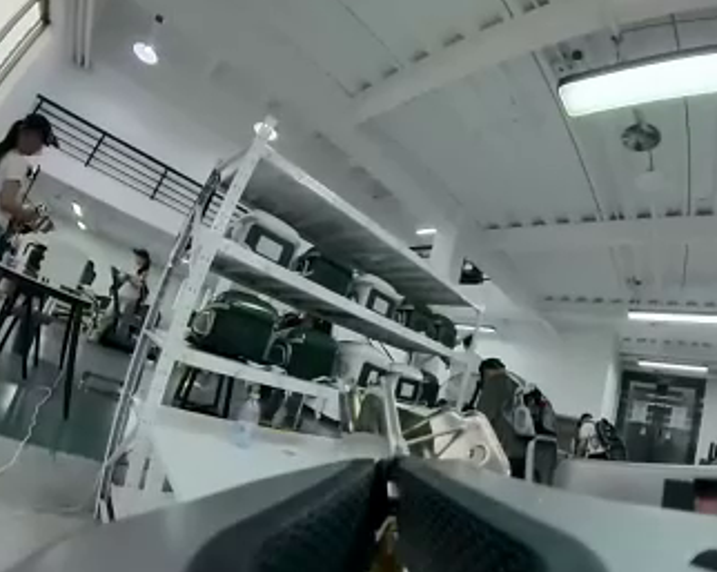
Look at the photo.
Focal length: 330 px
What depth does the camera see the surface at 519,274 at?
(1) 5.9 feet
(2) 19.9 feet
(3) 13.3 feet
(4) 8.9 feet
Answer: (3)
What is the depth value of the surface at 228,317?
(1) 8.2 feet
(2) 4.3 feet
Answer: (2)
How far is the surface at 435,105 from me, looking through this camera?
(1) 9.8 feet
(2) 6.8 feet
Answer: (2)
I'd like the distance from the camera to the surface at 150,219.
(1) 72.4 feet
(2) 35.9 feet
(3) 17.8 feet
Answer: (3)
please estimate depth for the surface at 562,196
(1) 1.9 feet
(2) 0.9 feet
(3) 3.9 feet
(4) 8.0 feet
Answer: (4)
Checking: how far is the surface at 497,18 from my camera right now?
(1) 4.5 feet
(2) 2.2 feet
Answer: (1)
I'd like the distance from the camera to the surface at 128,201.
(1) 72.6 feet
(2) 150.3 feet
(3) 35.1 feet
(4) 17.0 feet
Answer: (4)
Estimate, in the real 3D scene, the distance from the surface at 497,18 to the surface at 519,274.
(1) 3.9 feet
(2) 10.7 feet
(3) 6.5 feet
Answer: (2)
